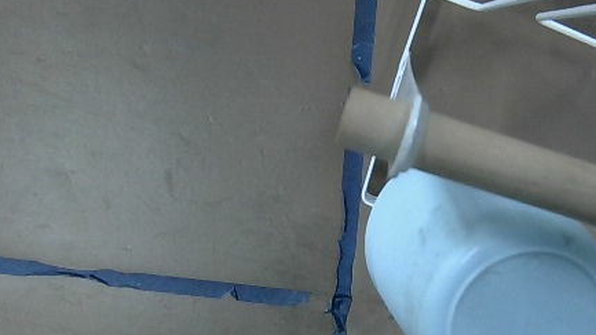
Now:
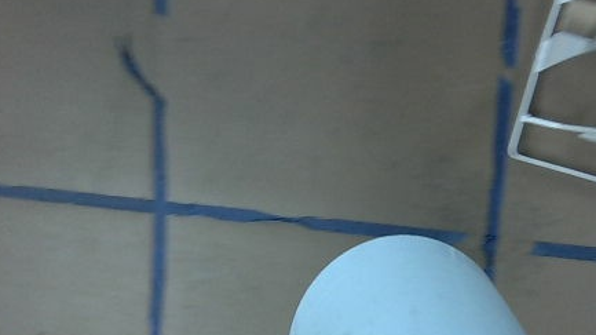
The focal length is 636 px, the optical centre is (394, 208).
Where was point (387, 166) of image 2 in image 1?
[203, 207]
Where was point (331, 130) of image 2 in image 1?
[123, 158]
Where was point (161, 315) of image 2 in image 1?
out of view
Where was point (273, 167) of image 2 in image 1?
[50, 204]
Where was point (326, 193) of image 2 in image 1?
[125, 240]
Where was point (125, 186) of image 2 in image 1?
out of view
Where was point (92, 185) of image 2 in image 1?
out of view
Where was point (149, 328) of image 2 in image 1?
out of view
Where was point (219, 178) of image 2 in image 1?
out of view
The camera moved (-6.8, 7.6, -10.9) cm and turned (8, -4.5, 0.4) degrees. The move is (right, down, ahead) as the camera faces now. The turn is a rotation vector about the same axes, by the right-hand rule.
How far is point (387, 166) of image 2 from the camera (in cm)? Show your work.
Same point in image 1: (203, 207)
Lens distortion: small
Corrected for the turn = (203, 207) rotated by (-8, 4.5, -0.4) degrees = (255, 297)
Parallax in x = 255 - 387 = -132 px
Pixels from centre = 255 - 394 = -139 px
Depth = (focal length × move right - pixels from centre × move ahead) / parallax = (636 × (-6.8) - (-139) × (-10.9)) / (-132) = (-4324.8 - 1515.1) / (-132) = -5839.9 / (-132) = 44.2 cm
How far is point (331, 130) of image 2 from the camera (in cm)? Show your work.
Same point in image 1: (123, 158)
Lens distortion: small
Corrected for the turn = (123, 158) rotated by (-8, 4.5, -0.4) degrees = (180, 249)
Parallax in x = 180 - 331 = -151 px
Pixels from centre = 180 - 394 = -214 px
Depth = (focal length × move right - pixels from centre × move ahead) / parallax = (636 × (-6.8) - (-214) × (-10.9)) / (-151) = (-4324.8 - 2332.6) / (-151) = -6657.4 / (-151) = 44.1 cm
